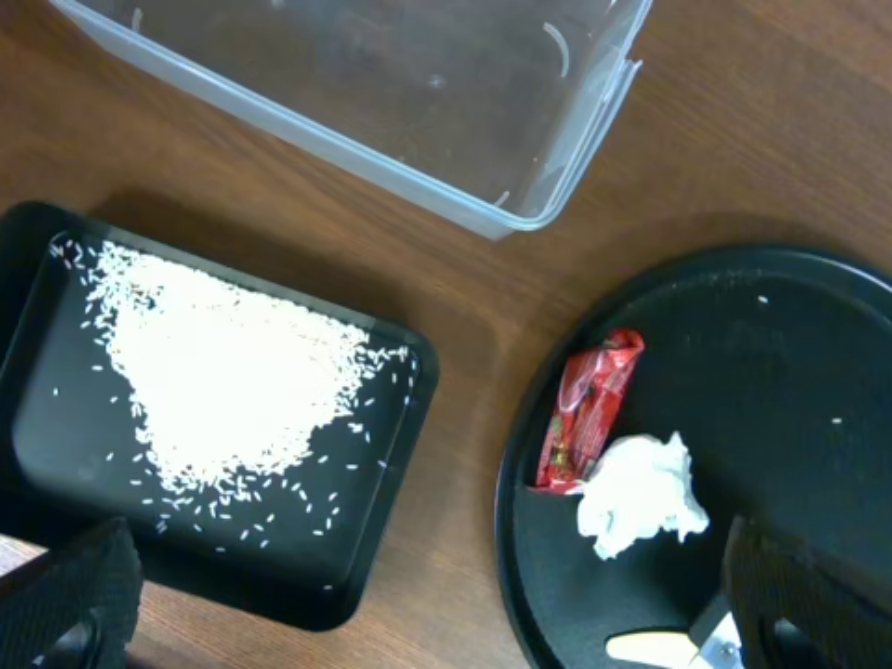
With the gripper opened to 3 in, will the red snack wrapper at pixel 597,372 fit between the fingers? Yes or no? yes
